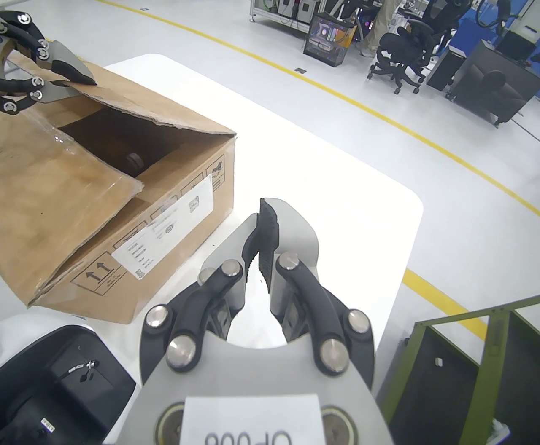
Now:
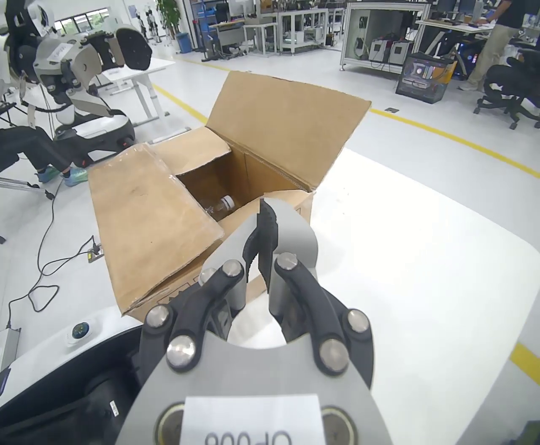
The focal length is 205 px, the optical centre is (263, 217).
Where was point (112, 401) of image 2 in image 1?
[43, 418]
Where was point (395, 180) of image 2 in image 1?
[308, 140]
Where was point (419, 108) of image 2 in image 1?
[323, 70]
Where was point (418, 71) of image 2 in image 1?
[323, 32]
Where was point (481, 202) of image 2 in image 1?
[371, 157]
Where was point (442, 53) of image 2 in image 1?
[345, 16]
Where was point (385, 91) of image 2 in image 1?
[294, 50]
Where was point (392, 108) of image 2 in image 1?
[301, 68]
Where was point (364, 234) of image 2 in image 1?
[285, 193]
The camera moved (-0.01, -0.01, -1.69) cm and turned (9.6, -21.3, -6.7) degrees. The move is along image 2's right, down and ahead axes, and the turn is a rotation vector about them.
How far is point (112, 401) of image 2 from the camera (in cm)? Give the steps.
In image 1: (43, 418)
Lens distortion: too large to triangulate
Depth ≈ 52.8 cm
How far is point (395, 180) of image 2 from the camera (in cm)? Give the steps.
In image 1: (308, 140)
Lens distortion: small
With the camera's turn undone = (308, 140) rotated by (-9.6, 21.3, 6.7) degrees = (403, 179)
Parallax in x = 403 - 395 = 8 px, too small to triangulate
Depth ≈ 47.9 cm
